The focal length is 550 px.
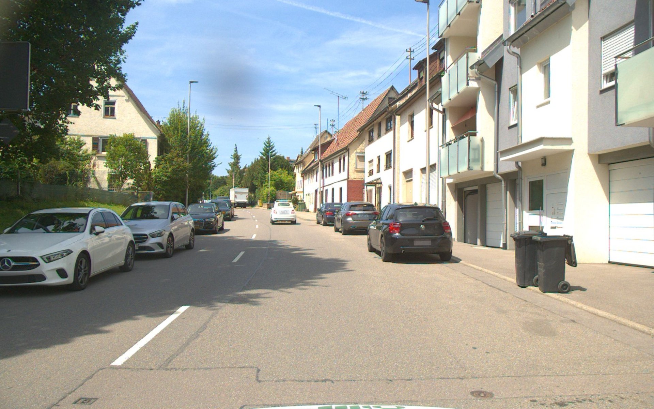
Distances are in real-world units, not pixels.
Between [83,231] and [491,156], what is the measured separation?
13329 mm

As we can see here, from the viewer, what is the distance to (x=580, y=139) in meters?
13.3

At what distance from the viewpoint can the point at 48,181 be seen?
86.5ft

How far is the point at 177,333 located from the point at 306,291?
326 centimetres

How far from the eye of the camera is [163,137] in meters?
40.1

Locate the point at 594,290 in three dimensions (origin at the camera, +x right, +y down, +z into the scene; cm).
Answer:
(433, 141, 906)

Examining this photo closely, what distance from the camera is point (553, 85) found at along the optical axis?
14.3 metres

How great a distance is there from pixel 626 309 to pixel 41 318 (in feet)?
26.3

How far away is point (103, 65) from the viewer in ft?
64.7

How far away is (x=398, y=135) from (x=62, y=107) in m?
19.2

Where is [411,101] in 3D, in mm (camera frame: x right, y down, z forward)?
(4202, -5048, 29094)

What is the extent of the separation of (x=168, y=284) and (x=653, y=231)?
1022 centimetres

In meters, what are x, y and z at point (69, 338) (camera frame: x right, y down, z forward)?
(-3.00, 1.49, 6.27)

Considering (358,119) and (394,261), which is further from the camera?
(358,119)

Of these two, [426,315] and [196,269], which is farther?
[196,269]

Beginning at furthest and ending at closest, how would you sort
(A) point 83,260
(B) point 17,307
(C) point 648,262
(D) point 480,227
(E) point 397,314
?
1. (D) point 480,227
2. (C) point 648,262
3. (A) point 83,260
4. (B) point 17,307
5. (E) point 397,314

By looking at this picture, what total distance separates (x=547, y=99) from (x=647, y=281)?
6.12 meters

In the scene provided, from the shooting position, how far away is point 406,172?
3202 cm

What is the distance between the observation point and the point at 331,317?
734 centimetres

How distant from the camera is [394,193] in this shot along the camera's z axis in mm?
33812

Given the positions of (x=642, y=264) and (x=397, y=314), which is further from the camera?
(x=642, y=264)

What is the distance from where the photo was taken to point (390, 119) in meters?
35.7

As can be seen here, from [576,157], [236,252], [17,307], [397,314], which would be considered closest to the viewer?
[397,314]
